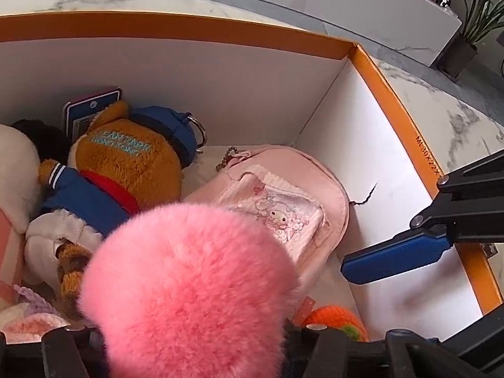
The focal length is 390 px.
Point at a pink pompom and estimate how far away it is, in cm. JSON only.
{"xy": [188, 293], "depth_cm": 10.2}
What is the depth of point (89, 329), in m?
0.109
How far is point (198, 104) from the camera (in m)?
0.246
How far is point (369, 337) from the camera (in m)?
0.240
